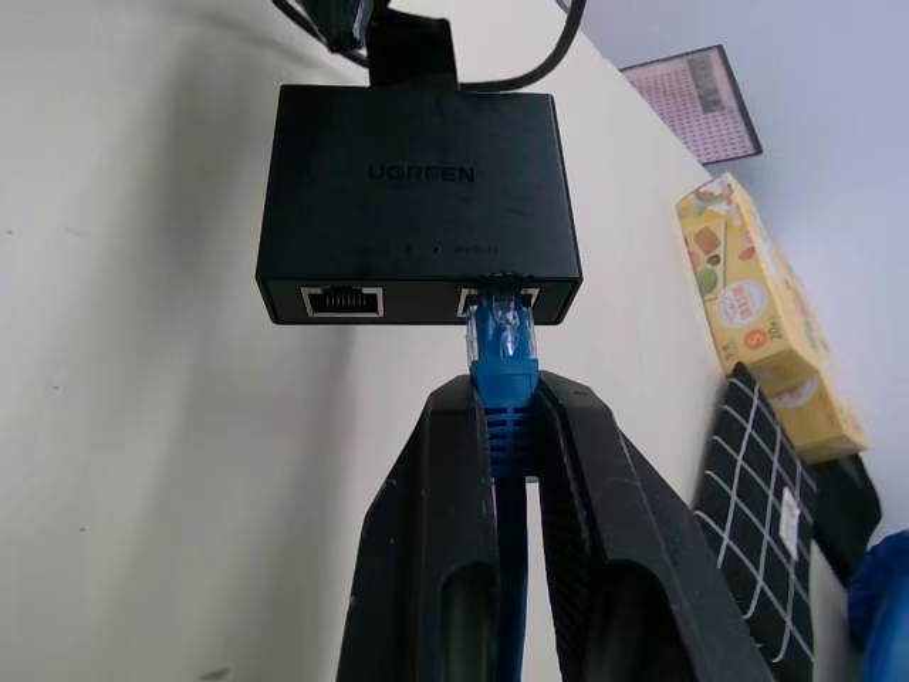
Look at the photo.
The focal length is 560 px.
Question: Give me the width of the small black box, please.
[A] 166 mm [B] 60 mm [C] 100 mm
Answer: [B]

